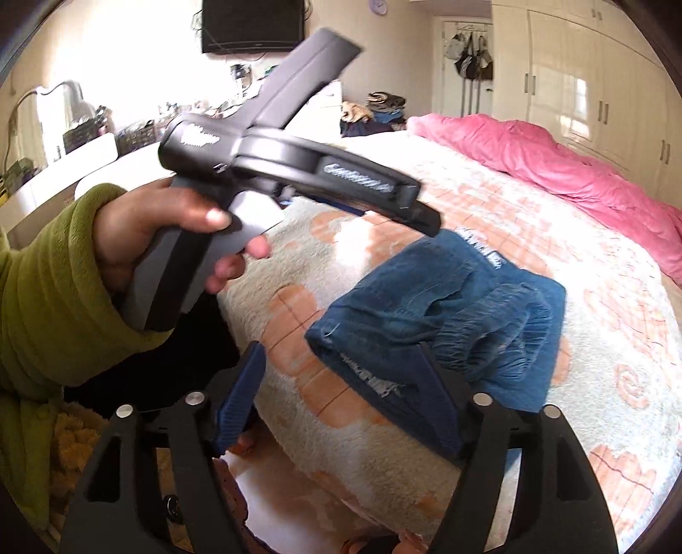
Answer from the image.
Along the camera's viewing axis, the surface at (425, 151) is 74 cm out.
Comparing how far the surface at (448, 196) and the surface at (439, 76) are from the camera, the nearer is the surface at (448, 196).
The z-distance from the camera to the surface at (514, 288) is 17 cm.
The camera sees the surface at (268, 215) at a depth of 13 cm.
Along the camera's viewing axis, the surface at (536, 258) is 31 cm out.
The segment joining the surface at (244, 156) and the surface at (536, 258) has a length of 40 cm.
